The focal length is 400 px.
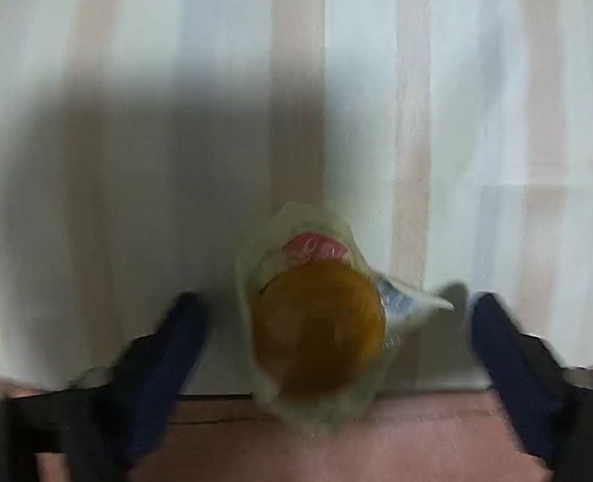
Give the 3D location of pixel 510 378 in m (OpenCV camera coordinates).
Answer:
(0.050, 0.035, 0.084)

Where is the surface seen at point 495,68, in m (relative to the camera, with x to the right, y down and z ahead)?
(0.068, -0.058, 0.116)

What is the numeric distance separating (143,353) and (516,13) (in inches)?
6.34

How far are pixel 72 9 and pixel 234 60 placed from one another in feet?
0.227

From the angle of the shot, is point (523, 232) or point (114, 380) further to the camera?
point (523, 232)

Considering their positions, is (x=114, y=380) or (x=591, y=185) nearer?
(x=114, y=380)

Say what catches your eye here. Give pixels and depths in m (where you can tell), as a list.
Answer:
- striped sheet [137,58]: 0.118 m
- wrapped orange snack [316,330]

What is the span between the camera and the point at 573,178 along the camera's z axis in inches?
4.84

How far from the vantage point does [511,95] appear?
11.8 cm

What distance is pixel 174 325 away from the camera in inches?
3.96

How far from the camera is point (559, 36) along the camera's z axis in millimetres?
114

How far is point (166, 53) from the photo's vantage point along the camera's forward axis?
0.389 ft

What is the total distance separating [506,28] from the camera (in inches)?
4.47

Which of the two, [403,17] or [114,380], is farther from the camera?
[403,17]

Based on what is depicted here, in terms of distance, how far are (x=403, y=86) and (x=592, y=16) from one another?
97 mm

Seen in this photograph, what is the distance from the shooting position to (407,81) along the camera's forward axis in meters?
0.120

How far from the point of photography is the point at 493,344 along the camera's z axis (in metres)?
0.094

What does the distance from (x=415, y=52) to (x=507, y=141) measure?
44 millimetres
